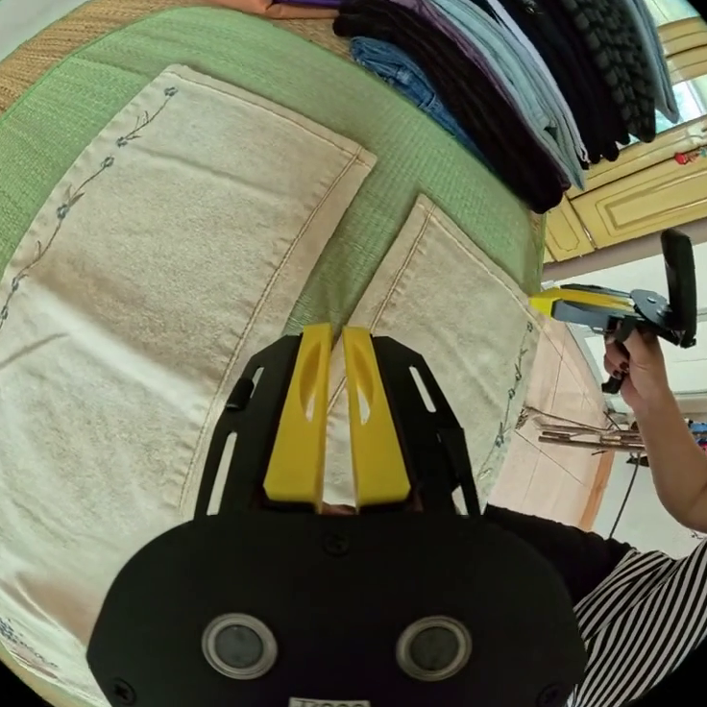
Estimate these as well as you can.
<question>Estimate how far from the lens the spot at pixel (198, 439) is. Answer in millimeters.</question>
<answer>175 millimeters</answer>
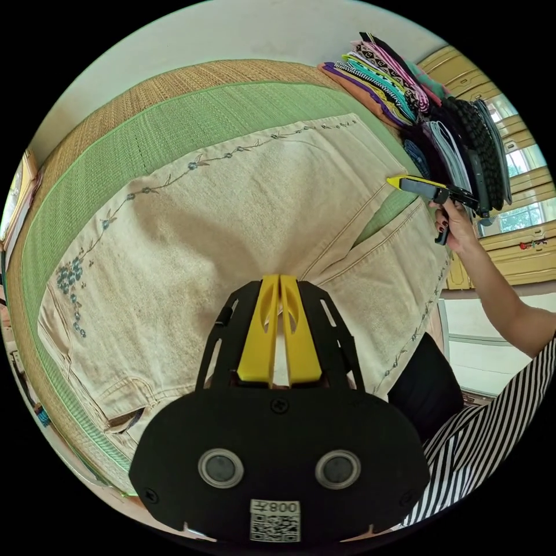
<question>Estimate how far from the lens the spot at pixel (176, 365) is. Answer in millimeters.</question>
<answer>165 millimeters</answer>
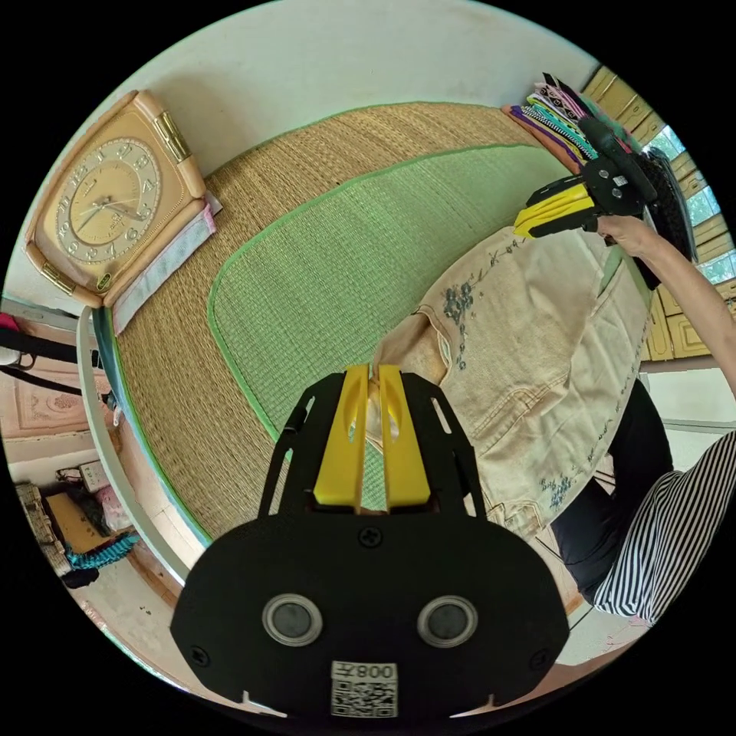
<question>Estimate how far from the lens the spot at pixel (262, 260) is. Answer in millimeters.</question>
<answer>318 millimeters</answer>
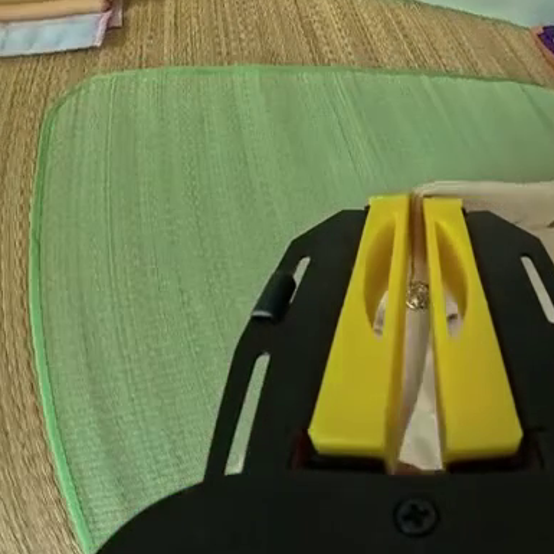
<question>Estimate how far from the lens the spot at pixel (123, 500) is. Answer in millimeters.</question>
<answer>423 millimeters</answer>
